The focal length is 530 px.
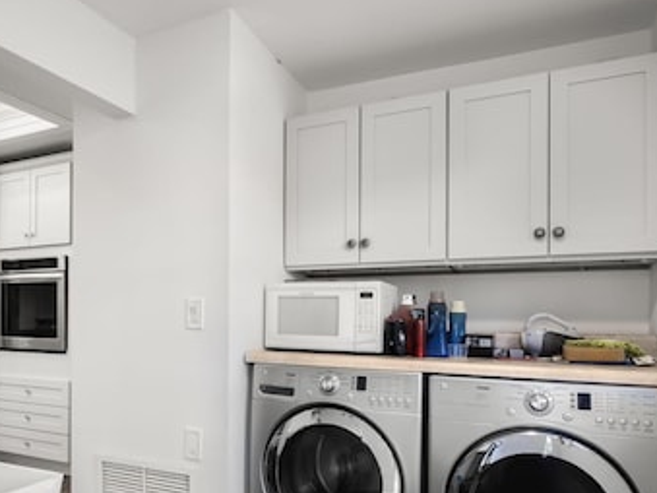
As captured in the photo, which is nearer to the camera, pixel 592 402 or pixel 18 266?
pixel 592 402

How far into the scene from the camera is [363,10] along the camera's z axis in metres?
2.29

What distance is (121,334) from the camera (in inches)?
85.3

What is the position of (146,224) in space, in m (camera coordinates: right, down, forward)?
(-0.78, -0.09, 2.19)

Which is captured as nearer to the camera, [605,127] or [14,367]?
[605,127]

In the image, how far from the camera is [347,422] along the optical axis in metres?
1.90

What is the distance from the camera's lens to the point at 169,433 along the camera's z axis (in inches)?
80.6

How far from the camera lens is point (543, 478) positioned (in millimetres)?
1742

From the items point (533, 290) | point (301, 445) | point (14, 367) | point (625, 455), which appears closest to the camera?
point (625, 455)

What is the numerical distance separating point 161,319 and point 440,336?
3.74 ft

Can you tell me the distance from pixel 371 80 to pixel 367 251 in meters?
0.98

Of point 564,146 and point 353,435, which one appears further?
point 564,146

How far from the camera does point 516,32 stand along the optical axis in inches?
99.3

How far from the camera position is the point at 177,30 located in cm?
227

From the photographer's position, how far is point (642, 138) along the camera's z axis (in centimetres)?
221

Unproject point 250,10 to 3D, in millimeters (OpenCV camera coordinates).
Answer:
(-330, -929, 2224)

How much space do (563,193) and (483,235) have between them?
0.32m

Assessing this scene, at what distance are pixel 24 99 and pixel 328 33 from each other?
135 centimetres

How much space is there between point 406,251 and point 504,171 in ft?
1.63

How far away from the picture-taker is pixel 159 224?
2.17m

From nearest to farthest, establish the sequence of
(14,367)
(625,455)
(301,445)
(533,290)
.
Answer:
(625,455) < (301,445) < (533,290) < (14,367)

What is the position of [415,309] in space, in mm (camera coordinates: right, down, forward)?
(359, 284, 2346)

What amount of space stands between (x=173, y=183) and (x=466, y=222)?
4.05 feet
